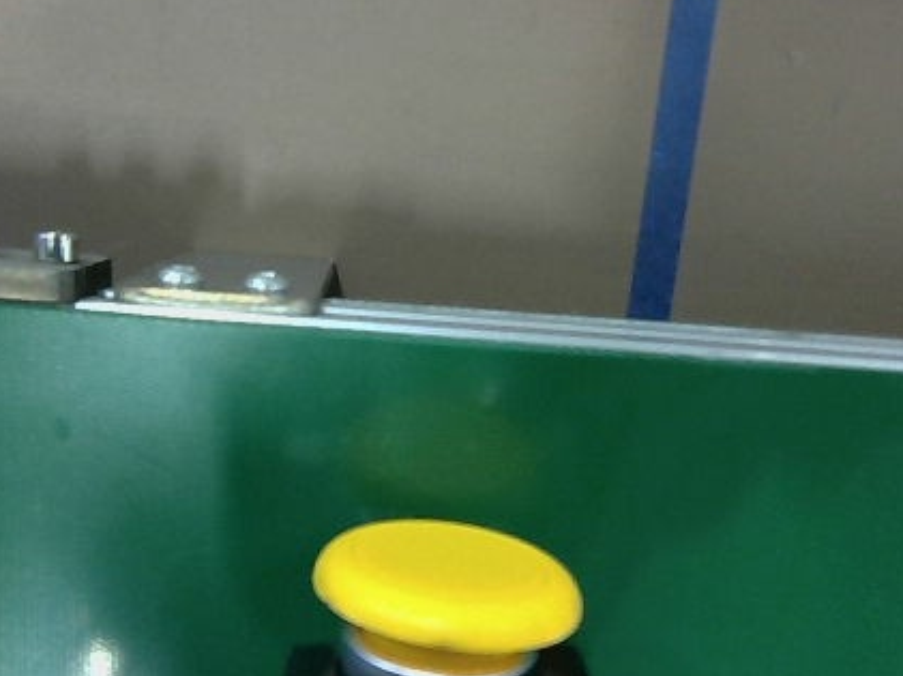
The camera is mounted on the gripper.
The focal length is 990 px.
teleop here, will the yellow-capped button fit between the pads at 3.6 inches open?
Yes
